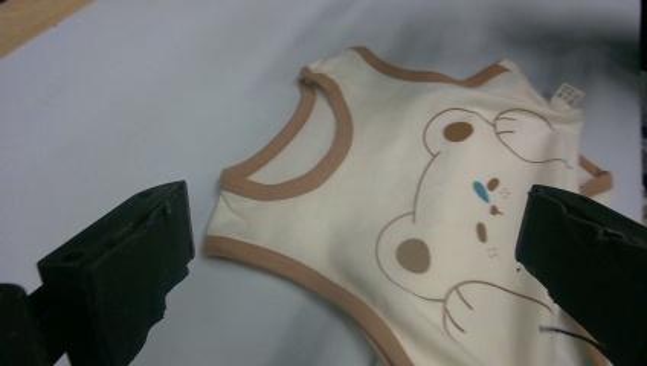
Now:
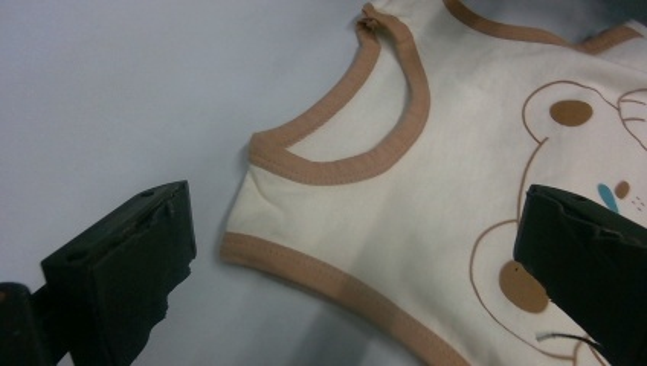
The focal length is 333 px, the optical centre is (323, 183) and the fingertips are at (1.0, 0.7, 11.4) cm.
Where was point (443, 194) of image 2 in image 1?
[359, 199]
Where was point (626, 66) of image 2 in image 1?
[495, 94]
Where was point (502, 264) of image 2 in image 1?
[400, 243]
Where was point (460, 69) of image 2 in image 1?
[376, 107]
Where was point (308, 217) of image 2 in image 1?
[263, 222]
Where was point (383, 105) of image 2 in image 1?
[318, 140]
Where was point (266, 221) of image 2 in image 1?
[234, 227]
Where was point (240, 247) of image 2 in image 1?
[217, 245]
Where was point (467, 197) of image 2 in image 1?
[377, 200]
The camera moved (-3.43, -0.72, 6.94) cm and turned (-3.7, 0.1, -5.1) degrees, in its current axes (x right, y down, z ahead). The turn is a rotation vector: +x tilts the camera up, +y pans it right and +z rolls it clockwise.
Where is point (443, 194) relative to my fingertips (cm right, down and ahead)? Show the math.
Match in image 1: (359, 199)
Lens distortion: small
Corrected for the turn = (359, 199) rotated by (3.7, -0.1, 5.1) degrees = (358, 181)
Disparity in x = 358 - 443 = -85 px
Pixels from centre = 358 - 323 = 35 px
Depth = (focal length * move right - pixels from centre * move ahead) / disparity = (333 * (-3.43) - 35 * 6.94) / (-85) = (-1142.19 - 242.9) / (-85) = -1385.09 / (-85) = 16.3 cm
Right of the camera = (x - centre x) * depth / focal length = (443 - 323) * 16.3 / 333 = 5.9 cm
Down from the camera = (y - centre y) * depth / focal length = (194 - 183) * 16.3 / 333 = 0.5 cm
Offset = (right, down, depth) - fingertips = (5.9, 0.5, 16.3) - (1.0, 0.7, 11.4) = (4.9, -0.2, 4.9) cm
If I closed now, would that point be between the fingertips? no
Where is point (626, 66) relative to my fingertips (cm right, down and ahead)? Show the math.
Match in image 1: (495, 94)
Lens distortion: small
Corrected for the turn = (495, 94) rotated by (3.7, -0.1, 5.1) degrees = (506, 87)
Disparity in x = 506 - 626 = -120 px
Pixels from centre = 506 - 323 = 183 px
Depth = (focal length * move right - pixels from centre * move ahead) / disparity = (333 * (-3.43) - 183 * 6.94) / (-120) = (-1142.19 - 1270.02) / (-120) = -2412.21 / (-120) = 20.1 cm
Right of the camera ≈ 18.5 cm
Down from the camera ≈ -7.2 cm
Offset = (right, down, depth) - fingertips = (18.5, -7.2, 20.1) - (1.0, 0.7, 11.4) = (17.5, -7.9, 8.7) cm
If I closed now, would that point be between the fingertips? no
